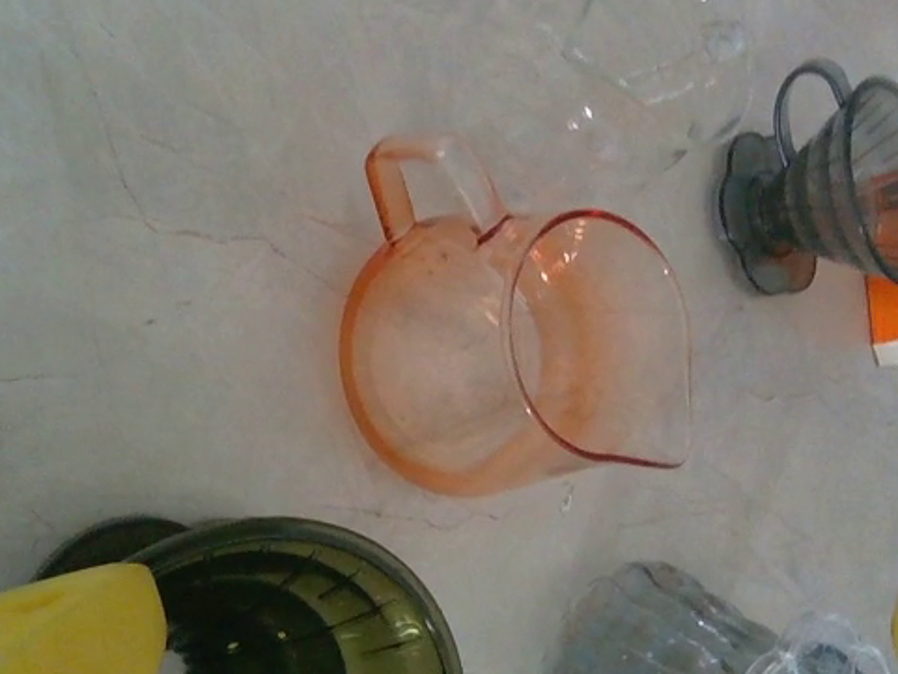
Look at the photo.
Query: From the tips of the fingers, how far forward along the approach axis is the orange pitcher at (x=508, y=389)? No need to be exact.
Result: 0.11 meters.
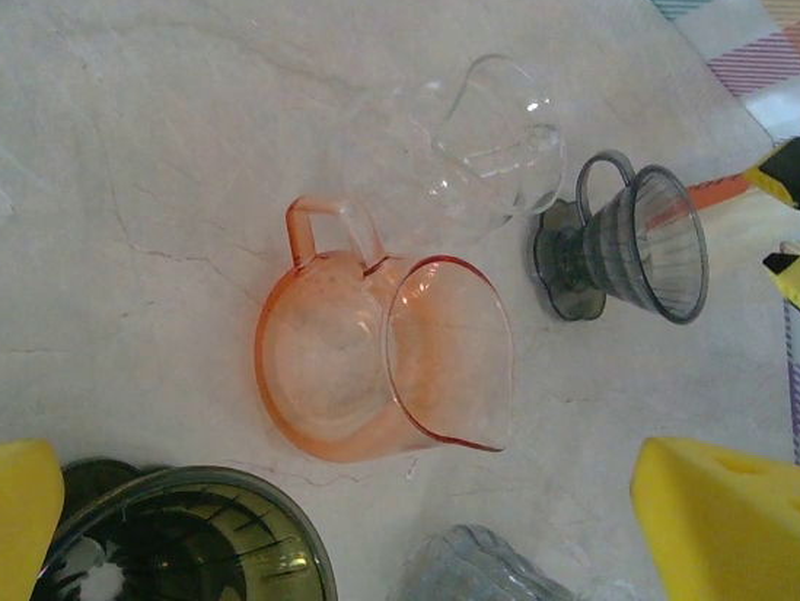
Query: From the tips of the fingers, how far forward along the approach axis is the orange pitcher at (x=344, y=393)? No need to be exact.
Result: 0.17 meters.
